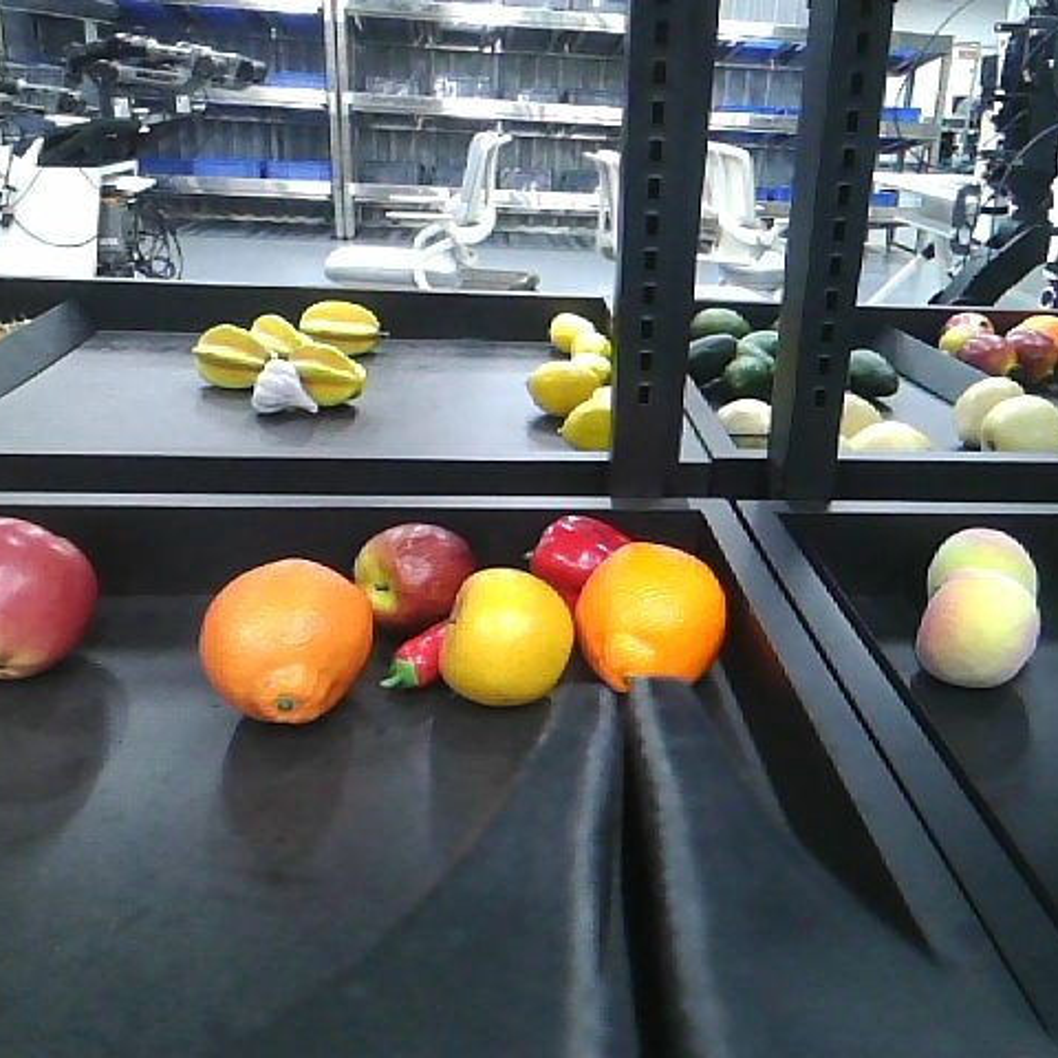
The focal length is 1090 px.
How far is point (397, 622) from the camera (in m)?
0.713
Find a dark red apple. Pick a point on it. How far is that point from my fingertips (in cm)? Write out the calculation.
Where the fingertips would meet: at (626, 754), depth ≈ 12.0 cm
Dark red apple: at (18, 585), depth ≈ 63.2 cm
Ahead = object depth - fingertip depth = 63.2 - 12.0 = 51.2 cm
Right of the fingertips ≈ -34.8 cm
Down from the fingertips ≈ 2.9 cm
Total distance = √(ahead² + right² + down²) = √(51.2² + (-34.8)² + 2.9²) = 62.0 cm
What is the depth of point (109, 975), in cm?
45.0
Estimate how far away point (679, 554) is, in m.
0.682
